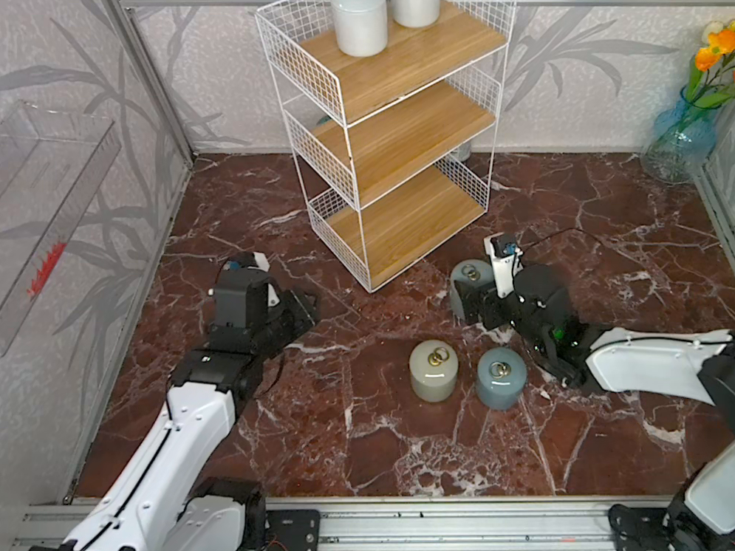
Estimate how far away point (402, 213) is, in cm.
110.9
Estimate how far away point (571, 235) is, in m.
1.092
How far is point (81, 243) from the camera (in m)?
0.918
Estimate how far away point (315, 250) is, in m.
1.060
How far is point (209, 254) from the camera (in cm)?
106.4
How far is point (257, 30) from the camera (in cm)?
103.7
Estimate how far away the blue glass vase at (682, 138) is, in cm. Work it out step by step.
Edge pixels: (660, 181), (703, 96)
True size: about 19.9 cm
Size in pixels = sqrt((703 - 660)^2 + (181 - 96)^2) = 95 px
Focal length: about 540 px
Distance from the camera = focal length * true size / size in pixels = 540 * 19.9 / 95 = 113.1 cm
